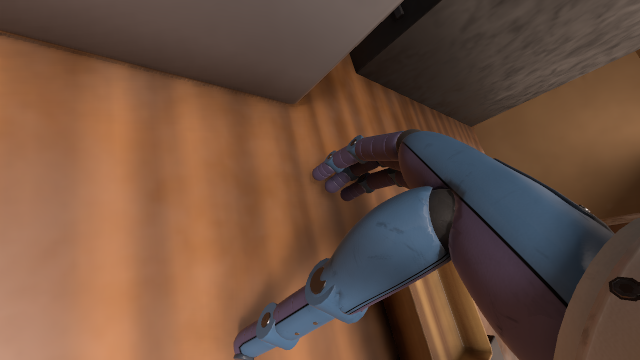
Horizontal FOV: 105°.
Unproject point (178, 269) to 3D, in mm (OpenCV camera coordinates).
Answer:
(-82, 52, 144)

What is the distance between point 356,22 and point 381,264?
0.550ft

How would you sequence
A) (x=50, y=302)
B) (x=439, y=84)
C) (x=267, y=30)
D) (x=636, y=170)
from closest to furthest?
(x=50, y=302) < (x=267, y=30) < (x=439, y=84) < (x=636, y=170)

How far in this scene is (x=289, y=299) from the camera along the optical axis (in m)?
0.115

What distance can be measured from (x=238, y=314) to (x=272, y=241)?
0.053 m

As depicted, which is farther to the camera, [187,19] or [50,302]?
[187,19]

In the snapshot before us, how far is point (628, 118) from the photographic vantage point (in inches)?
39.57

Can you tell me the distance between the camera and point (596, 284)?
47 millimetres

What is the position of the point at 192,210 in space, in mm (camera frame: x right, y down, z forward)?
(-83, 20, 160)

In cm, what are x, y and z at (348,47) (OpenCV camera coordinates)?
(2.3, -10.6, 19.6)

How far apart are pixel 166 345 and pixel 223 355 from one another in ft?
0.106

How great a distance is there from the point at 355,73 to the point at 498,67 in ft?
1.010

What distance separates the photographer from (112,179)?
0.453ft

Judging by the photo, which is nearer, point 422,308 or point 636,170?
point 422,308

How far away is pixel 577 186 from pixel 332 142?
4.647 feet

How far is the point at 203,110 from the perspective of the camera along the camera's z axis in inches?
7.49

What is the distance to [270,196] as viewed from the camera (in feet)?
0.665

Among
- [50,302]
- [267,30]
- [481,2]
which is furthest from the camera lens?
[481,2]

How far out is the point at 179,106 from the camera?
0.179 meters

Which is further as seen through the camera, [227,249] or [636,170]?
[636,170]

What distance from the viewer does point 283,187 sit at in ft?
0.704

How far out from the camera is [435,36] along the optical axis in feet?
1.146

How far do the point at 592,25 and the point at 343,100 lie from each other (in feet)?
1.536
